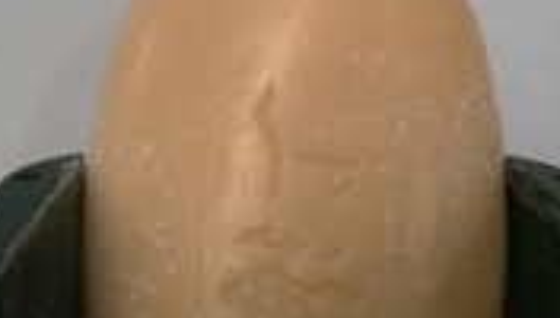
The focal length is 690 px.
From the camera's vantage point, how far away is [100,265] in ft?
0.30

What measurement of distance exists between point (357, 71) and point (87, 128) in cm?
6.1

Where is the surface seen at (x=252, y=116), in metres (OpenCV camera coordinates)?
(-0.003, -0.005, 0.086)

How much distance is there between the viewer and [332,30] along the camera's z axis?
0.300 feet

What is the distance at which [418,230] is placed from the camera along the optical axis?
8.6 cm

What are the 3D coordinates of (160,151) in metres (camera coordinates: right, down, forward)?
(-0.015, -0.001, 0.089)

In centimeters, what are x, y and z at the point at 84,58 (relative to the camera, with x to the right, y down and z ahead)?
(-3.8, -1.9, 13.3)

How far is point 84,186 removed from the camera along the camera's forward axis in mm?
98

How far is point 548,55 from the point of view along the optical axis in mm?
134

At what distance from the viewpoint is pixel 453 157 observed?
0.09 m

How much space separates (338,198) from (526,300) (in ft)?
0.10

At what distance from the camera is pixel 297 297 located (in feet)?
0.27

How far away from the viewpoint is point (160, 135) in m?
0.09

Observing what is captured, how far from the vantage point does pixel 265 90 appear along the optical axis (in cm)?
8.7

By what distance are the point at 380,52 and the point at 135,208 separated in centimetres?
3.8

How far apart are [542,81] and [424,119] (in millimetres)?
52
